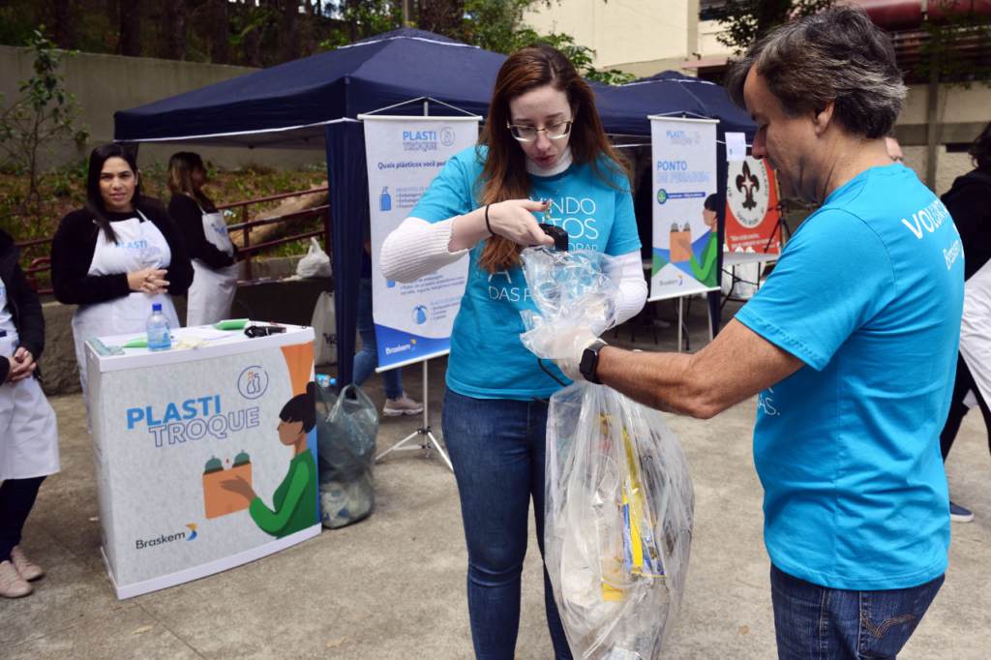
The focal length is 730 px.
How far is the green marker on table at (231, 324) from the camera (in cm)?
318.6
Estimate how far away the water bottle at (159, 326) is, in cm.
276.2
